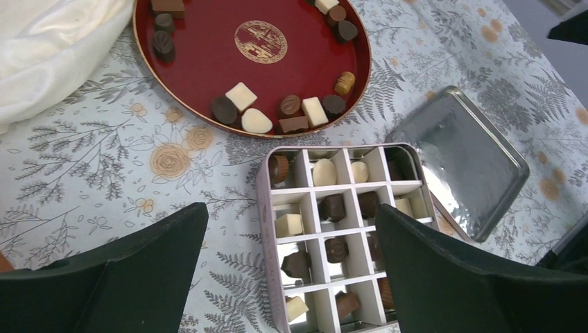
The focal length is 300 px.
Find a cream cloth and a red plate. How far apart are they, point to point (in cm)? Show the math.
Cream cloth: at (59, 34), depth ≈ 28.8 cm
Red plate: at (301, 62), depth ≈ 40.3 cm
Offset in the image plane ≈ 23.8 cm
Depth offset = 40.3 − 28.8 = 11.5 cm
Total distance = √(offset in the image plane² + depth offset²) = √(23.8² + 11.5²) = 26.4 cm
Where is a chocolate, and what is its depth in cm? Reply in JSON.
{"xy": [335, 244], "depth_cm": 31.0}
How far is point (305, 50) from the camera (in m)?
0.41
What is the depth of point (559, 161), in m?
0.50
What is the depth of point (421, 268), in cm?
9.5
